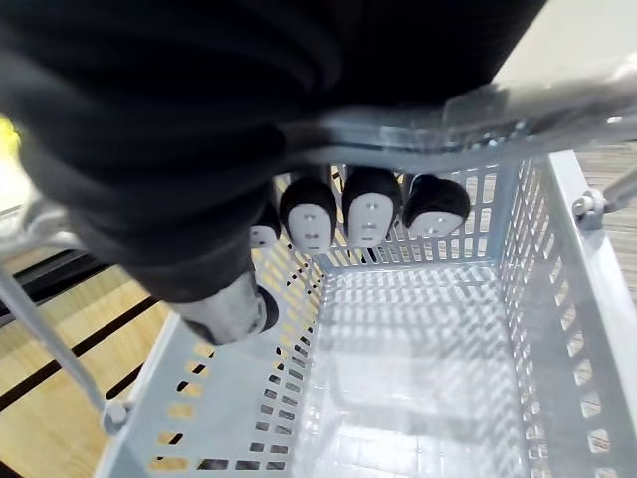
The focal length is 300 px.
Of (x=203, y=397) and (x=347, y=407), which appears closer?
(x=203, y=397)

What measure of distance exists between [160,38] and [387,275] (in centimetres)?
38.1

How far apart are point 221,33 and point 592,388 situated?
17.2 centimetres

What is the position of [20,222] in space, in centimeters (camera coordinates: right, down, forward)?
(-8.4, -0.8, 8.6)

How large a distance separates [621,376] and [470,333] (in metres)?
0.24

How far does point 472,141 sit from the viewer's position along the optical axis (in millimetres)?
67

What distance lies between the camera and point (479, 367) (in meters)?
0.30

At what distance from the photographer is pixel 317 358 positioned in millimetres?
369

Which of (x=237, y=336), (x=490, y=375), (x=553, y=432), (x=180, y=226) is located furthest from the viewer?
(x=490, y=375)

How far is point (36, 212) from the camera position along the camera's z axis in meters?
0.08

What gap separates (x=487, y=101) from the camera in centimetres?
6.4

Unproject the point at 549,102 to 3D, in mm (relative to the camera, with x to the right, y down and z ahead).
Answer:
(48, -30, 60)

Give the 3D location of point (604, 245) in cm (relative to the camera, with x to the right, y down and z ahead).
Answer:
(12.5, -0.2, 12.7)

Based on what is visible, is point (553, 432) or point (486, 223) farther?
point (486, 223)

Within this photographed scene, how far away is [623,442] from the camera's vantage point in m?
0.10

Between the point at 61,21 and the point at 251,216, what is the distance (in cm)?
4.2

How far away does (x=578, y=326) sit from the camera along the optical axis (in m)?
0.13

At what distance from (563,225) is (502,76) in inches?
4.64

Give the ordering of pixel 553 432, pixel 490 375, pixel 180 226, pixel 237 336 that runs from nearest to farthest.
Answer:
pixel 180 226
pixel 237 336
pixel 553 432
pixel 490 375

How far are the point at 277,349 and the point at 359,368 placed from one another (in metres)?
0.10

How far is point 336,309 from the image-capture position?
0.40m

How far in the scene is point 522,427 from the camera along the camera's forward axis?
26.4 centimetres

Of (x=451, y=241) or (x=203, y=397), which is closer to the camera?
(x=203, y=397)
